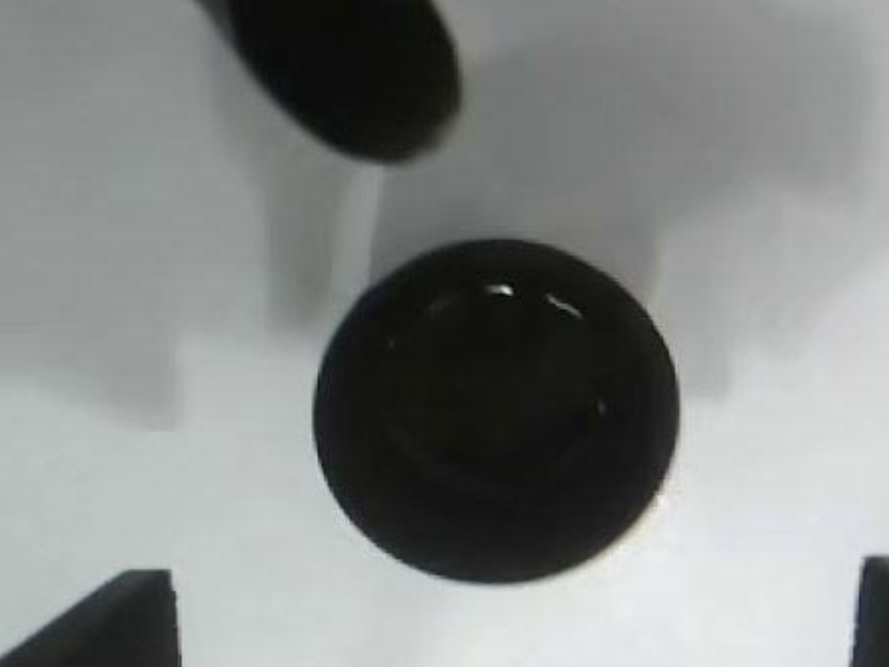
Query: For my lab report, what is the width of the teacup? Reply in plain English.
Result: To grasp the teacup, the gripper must open about 59 mm.
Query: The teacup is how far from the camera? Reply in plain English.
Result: Looking through the camera, the teacup is about 166 mm away.
